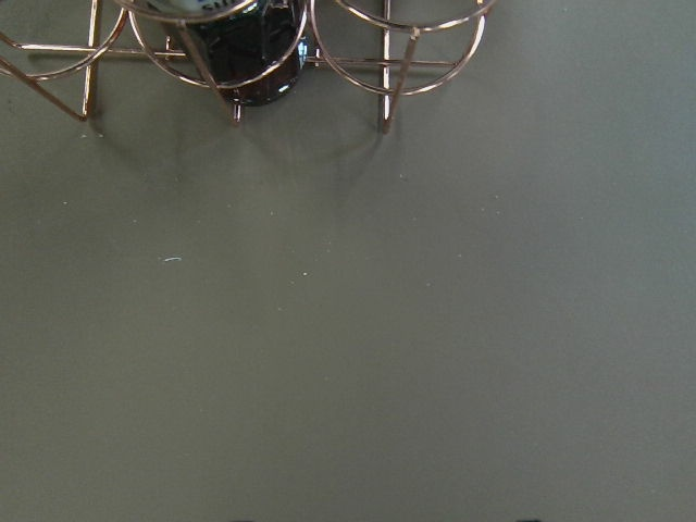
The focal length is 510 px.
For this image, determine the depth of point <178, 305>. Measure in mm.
297
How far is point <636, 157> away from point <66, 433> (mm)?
378
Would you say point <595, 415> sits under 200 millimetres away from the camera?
no
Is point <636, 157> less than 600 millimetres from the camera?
yes
